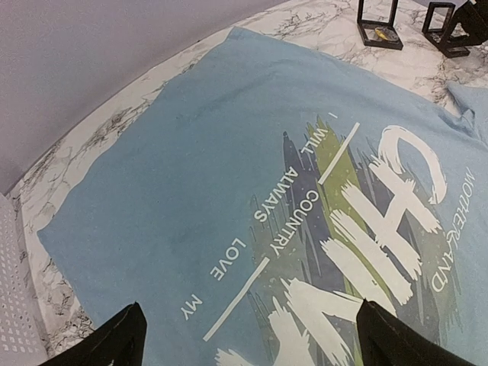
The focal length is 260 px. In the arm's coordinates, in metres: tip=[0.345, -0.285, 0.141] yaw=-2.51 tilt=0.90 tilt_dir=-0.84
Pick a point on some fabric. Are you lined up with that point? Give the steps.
Fabric: at (285, 188)
Going straight down, the gripper lands at: (272, 314)
Gap right in the image ≈ 0.019 m
Gap up in the image ≈ 0.120 m
Image right, in the arm's axes = (cos(yaw), sin(yaw)) = (cos(-2.51), sin(-2.51)) = (-0.807, -0.590)
Image up, in the arm's axes = (-sin(yaw), cos(yaw)) = (0.590, -0.807)
Move = gap right × image right + gap up × image up = 0.019 × (-0.807, -0.590) + 0.120 × (0.590, -0.807) = (0.055, -0.108) m
Target = tip + move = (0.345, -0.285) + (0.055, -0.108) = (0.400, -0.393) m
Length of the move = √(0.055² + (-0.108)²) = 0.121 m
Lined up (within 0.02 m)? 0.121 ≥ 0.02, so no
